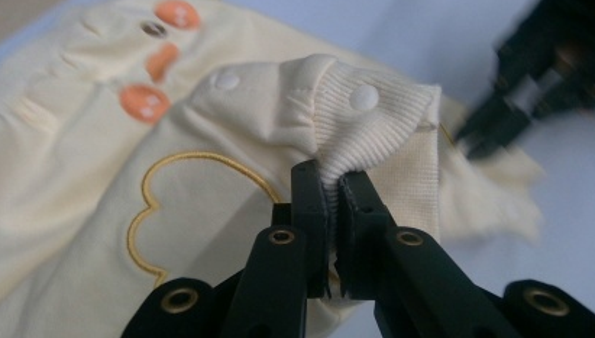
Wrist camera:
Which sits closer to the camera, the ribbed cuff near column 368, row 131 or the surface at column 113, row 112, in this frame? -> I'd say the ribbed cuff near column 368, row 131.
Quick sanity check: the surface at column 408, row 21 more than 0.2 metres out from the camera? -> yes
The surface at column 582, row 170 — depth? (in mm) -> It's 244 millimetres away.
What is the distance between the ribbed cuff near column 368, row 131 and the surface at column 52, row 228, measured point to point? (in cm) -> 19.5 centimetres
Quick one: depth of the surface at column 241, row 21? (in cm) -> It's about 27.9 centimetres away.
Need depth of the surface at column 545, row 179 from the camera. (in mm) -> About 238 millimetres from the camera.
